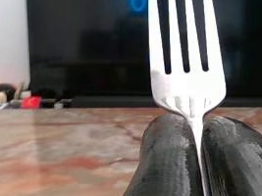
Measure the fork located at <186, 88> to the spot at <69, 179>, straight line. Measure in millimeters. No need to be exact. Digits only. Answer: 408
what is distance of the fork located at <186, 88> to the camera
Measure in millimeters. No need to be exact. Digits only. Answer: 118
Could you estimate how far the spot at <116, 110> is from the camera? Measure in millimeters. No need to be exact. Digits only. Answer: 893
